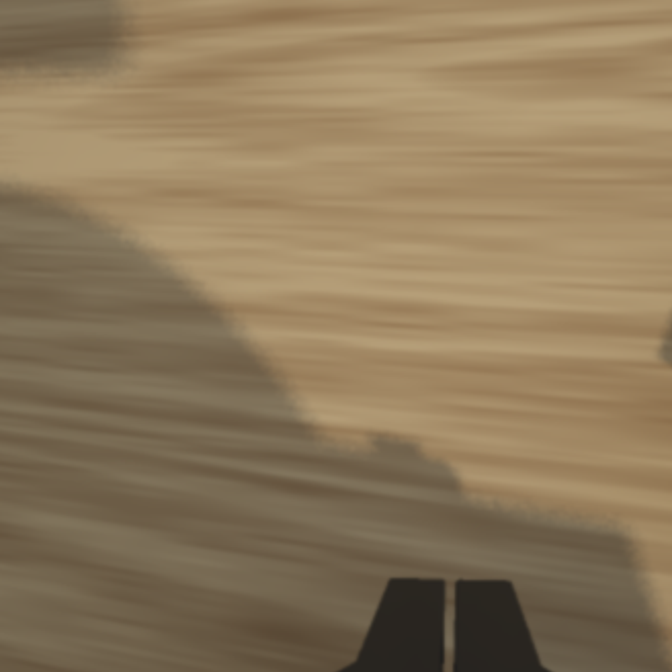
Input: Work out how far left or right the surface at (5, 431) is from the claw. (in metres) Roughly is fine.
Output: 0.07 metres left, roughly.
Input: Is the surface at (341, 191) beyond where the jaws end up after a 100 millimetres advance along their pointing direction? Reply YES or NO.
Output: NO
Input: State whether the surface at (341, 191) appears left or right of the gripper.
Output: Pretty sure it's left.
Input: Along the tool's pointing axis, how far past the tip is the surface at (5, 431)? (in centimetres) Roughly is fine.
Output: 4 centimetres along the approach axis.
